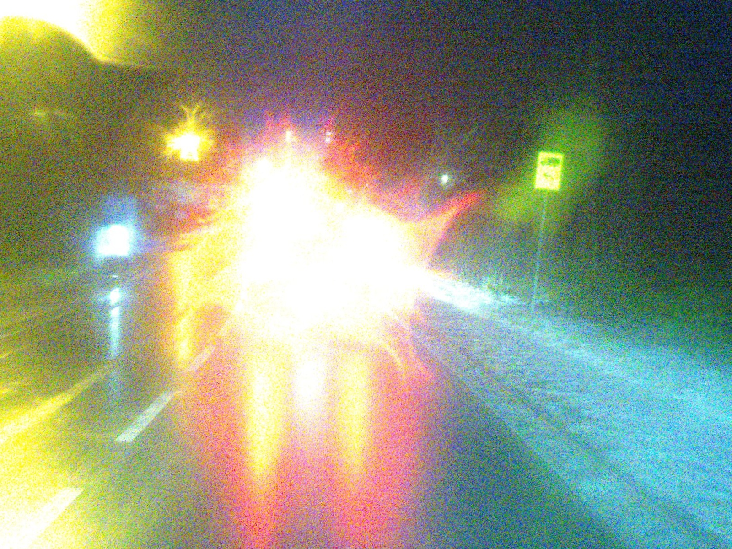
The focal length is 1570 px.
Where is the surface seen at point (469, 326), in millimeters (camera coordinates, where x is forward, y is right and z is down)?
(25996, 1711, 864)

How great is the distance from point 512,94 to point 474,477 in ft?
55.0

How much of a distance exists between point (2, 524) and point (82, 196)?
48143 millimetres

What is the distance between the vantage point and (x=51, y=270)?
4169 cm

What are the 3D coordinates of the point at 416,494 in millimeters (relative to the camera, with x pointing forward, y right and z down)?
(9664, 313, 1344)

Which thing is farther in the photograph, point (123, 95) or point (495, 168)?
point (123, 95)

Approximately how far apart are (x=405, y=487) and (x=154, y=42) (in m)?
47.8

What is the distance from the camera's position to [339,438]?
73.8 ft

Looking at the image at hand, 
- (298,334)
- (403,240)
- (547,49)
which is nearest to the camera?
(298,334)

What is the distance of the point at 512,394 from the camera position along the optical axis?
50.7ft

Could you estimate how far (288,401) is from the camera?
22.5m

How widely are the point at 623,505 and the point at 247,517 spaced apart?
2211 mm

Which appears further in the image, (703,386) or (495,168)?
(495,168)

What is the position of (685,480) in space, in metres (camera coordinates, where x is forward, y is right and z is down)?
(9.56, 1.94, 1.25)

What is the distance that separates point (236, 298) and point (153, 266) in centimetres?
3676

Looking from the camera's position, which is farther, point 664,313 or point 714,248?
point 714,248

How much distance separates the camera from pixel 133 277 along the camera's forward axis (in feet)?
192

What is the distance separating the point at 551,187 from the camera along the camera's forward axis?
86.8ft

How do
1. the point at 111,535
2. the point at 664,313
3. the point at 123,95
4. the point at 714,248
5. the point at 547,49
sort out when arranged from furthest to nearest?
the point at 123,95 > the point at 714,248 > the point at 547,49 > the point at 664,313 > the point at 111,535

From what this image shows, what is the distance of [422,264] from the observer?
59.5m

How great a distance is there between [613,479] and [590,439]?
6.67ft

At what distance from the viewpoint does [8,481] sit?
32.8 ft

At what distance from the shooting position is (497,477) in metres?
10.3
